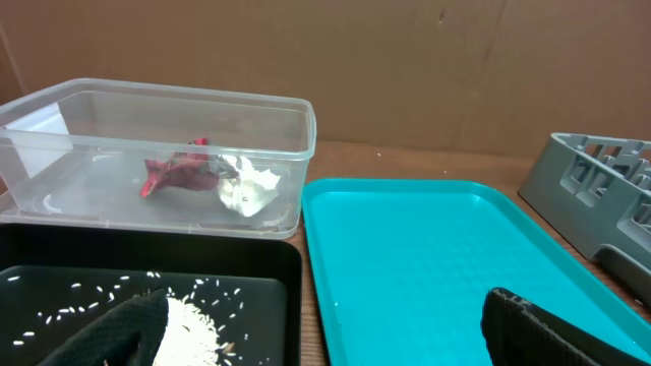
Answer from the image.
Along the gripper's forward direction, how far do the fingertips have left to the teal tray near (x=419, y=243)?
about 0.246 m
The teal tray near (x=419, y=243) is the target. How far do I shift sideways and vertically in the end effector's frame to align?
right 0.109 m, down 0.161 m
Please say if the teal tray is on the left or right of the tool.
right
